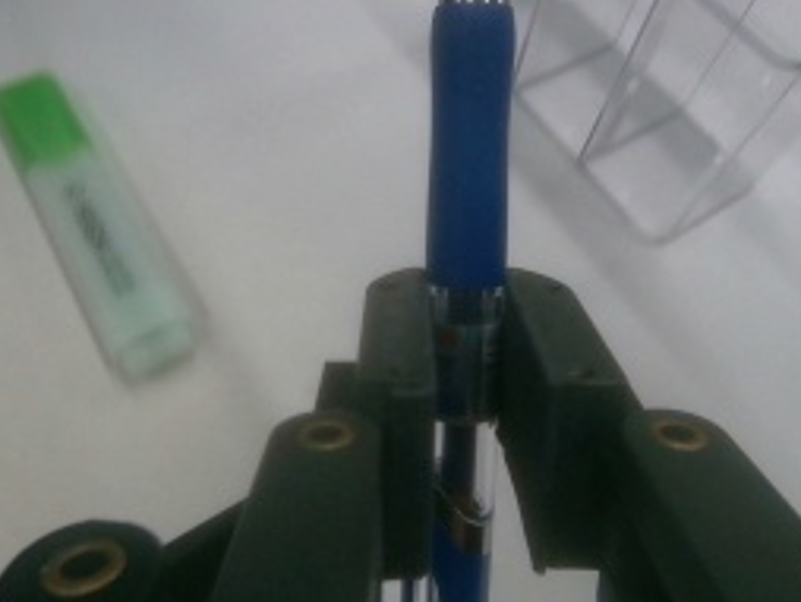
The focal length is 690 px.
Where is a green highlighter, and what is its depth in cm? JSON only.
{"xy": [118, 266], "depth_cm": 20.6}
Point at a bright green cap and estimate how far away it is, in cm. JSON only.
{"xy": [39, 124], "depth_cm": 23.1}
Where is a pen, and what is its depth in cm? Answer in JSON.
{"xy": [471, 17], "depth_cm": 7.6}
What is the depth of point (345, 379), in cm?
8.3
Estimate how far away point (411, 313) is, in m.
0.09
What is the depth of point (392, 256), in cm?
23.4
